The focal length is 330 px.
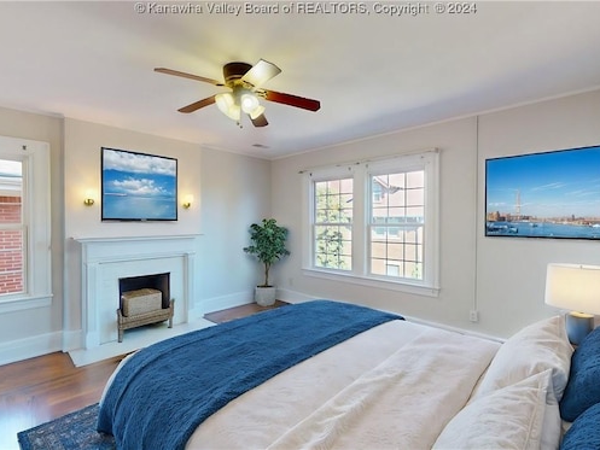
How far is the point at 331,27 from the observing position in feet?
6.31

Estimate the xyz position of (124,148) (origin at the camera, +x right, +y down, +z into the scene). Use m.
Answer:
(-2.14, -0.93, 4.02)

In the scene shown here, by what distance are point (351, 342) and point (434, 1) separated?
195cm

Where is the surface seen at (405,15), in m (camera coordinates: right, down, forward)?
(0.59, -1.18, 1.81)

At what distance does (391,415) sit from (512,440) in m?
0.44

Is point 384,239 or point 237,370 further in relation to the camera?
point 384,239

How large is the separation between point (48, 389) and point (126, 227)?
6.12ft

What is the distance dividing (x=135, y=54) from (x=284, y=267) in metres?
4.00

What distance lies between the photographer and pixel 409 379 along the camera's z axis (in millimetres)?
1456

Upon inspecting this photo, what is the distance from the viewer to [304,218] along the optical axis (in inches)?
209

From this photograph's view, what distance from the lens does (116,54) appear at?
89.5 inches

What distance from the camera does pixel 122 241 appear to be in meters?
3.92

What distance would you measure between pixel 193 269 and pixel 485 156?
389 centimetres

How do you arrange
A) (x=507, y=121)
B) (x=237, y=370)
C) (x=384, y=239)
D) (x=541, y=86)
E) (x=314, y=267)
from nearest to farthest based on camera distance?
(x=237, y=370) → (x=541, y=86) → (x=507, y=121) → (x=384, y=239) → (x=314, y=267)

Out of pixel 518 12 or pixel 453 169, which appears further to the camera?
pixel 453 169

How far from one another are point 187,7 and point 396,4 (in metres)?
1.13

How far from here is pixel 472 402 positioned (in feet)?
3.89

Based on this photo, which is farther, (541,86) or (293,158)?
(293,158)

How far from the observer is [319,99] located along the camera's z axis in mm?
3062

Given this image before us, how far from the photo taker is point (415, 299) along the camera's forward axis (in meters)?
4.00

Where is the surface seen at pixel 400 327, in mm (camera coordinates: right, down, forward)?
(690, 707, 2227)

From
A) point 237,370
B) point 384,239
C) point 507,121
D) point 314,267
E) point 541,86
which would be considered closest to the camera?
point 237,370

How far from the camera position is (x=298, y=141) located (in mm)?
4677
